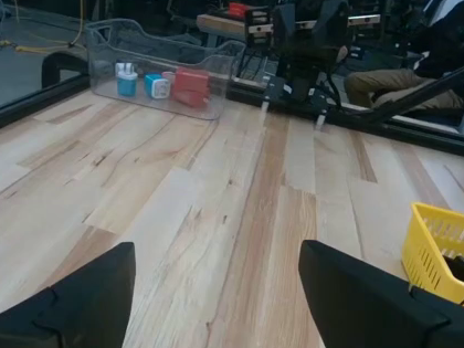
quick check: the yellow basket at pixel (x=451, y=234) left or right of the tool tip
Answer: right
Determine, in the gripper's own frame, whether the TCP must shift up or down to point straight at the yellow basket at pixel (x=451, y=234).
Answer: down
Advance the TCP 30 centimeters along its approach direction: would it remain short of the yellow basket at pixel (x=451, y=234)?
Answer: no
